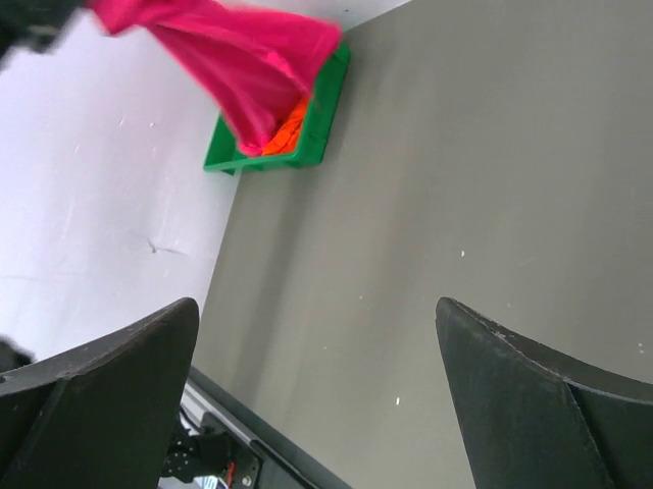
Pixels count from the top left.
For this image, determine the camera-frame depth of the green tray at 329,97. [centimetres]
Roughly 68.4 cm
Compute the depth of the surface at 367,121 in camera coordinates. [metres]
Roughly 0.631 m
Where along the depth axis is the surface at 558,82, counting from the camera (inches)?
Roughly 16.5 in
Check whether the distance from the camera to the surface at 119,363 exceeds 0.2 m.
No
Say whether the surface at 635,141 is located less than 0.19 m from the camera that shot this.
No
